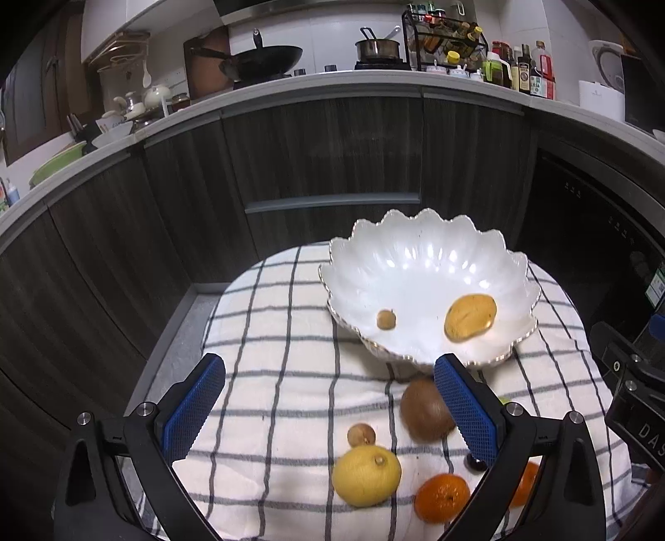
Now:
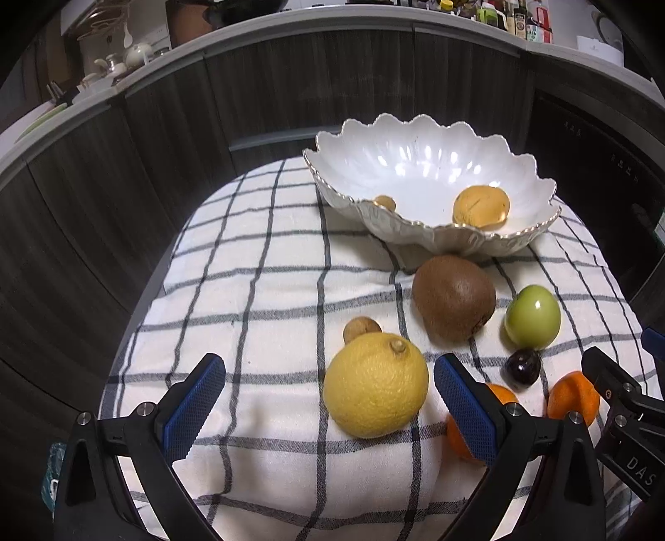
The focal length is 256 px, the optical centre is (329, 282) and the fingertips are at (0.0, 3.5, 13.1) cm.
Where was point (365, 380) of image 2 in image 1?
[357, 479]
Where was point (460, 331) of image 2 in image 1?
[433, 436]
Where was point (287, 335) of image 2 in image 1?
[306, 430]
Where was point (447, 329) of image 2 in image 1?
[423, 434]
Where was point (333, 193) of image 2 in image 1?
[342, 322]
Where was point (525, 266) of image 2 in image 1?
[503, 366]
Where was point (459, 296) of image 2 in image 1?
[431, 418]
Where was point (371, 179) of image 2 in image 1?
[379, 282]
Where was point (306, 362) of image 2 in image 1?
[320, 451]
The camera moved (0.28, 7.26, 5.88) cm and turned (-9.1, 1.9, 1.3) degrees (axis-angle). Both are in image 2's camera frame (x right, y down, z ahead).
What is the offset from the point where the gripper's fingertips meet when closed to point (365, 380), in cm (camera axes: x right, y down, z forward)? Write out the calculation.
Same point in image 1: (357, 479)
Lens distortion: too large to triangulate
Estimated depth ≈ 10.3 cm
Right of the camera ≈ 1.5 cm
Down from the camera ≈ 4.2 cm
Offset = (right, down, depth) - fingertips = (1.5, 4.2, 10.3) - (0.0, 3.5, 13.1) = (1.5, 0.7, -2.8) cm
Would the fingertips close on that exact spot? maybe
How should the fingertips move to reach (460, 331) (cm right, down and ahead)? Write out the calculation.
Same point in image 1: (433, 436)
Lens distortion: too large to triangulate
Estimated depth ≈ 14.6 cm
Right of the camera ≈ 8.4 cm
Down from the camera ≈ 3.1 cm
Offset = (right, down, depth) - fingertips = (8.4, 3.1, 14.6) - (0.0, 3.5, 13.1) = (8.4, -0.4, 1.5) cm
Would the fingertips close on that exact spot? no
